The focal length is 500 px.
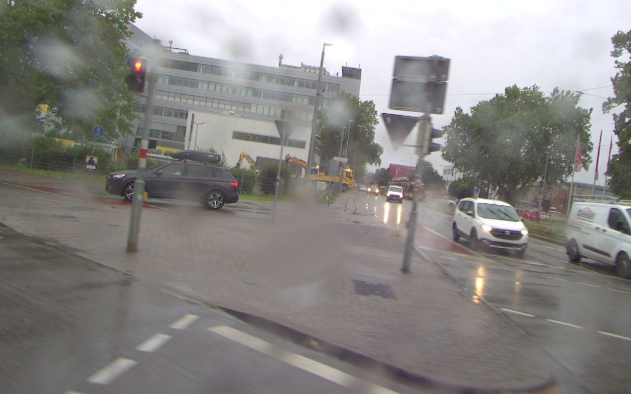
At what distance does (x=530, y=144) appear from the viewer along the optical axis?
7368 cm

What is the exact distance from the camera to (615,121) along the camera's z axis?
5079 cm

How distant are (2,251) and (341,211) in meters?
23.1

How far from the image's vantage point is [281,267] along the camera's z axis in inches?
346

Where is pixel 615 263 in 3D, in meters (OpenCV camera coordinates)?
(8.40, 1.79, 13.16)

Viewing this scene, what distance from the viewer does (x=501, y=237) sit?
49.8ft

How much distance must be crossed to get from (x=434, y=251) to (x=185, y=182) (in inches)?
377

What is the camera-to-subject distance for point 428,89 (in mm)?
10186

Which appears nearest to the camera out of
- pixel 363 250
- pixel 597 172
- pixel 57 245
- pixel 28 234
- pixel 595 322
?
pixel 595 322

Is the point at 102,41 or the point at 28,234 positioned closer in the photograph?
the point at 28,234

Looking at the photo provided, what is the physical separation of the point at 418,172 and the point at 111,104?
32.1 metres

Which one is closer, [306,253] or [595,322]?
[595,322]

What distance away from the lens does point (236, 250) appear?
10.1 metres

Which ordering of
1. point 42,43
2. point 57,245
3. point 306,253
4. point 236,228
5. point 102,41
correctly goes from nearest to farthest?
point 57,245 → point 306,253 → point 236,228 → point 42,43 → point 102,41

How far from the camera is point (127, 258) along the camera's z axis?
26.8ft

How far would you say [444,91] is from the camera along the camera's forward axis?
10.0 m

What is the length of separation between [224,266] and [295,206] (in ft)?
63.5

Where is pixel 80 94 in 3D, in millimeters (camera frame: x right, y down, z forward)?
(-17406, -7411, 39127)

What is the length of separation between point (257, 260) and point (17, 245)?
371 centimetres

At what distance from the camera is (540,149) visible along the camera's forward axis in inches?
2990

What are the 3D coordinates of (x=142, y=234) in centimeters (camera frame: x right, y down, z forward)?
(-353, 75, 1065)

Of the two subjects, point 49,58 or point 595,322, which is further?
point 49,58

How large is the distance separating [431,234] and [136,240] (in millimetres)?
14036
